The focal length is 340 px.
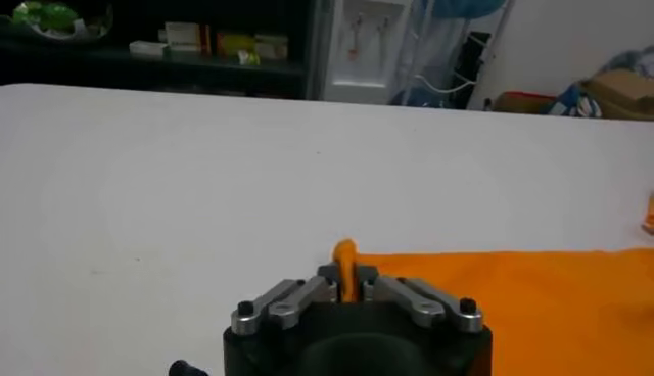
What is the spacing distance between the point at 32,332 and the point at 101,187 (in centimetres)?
11.9

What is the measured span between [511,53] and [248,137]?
2.00 metres

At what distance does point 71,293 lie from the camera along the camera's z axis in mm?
189

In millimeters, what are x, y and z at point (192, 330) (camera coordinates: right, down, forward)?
(-75, 76, 183)

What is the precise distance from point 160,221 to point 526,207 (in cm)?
31.4

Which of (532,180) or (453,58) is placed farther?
(453,58)

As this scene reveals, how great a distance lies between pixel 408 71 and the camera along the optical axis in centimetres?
178.0

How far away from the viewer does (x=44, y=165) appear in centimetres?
27.1

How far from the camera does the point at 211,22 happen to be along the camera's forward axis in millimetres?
1519

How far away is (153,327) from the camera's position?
0.18m

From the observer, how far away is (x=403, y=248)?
9.88 inches

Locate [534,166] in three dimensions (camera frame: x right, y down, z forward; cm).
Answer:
(23.2, -2.8, 37.8)

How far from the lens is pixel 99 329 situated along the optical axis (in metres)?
0.18

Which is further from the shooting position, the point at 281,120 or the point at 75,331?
the point at 281,120

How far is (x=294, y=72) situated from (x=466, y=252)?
1.36 meters

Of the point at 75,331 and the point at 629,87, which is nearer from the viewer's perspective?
the point at 75,331

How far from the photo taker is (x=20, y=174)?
25.9 cm
